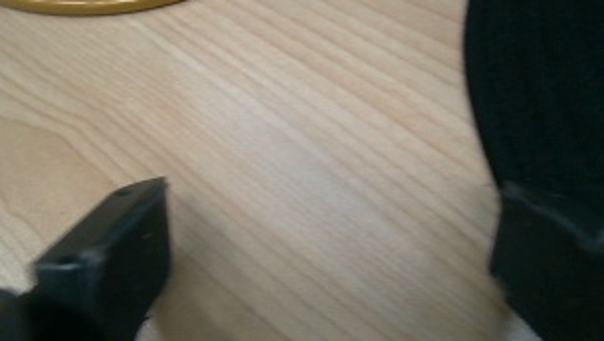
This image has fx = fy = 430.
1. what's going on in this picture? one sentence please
a gripper's dark fingers are held open over a light wood-grain surface, with a curved black item on the right and a yellowish rounded edge at the top left.
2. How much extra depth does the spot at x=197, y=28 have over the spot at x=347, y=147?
Something like 23 millimeters.
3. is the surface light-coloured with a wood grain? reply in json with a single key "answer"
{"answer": "yes"}
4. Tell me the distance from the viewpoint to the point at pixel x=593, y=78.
The point at pixel x=593, y=78 sits about 119 millimeters away.
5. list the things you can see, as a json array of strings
["wood-grain surface", "two dark gripper fingers", "black item with a curved edge", "yellowish curved rim"]
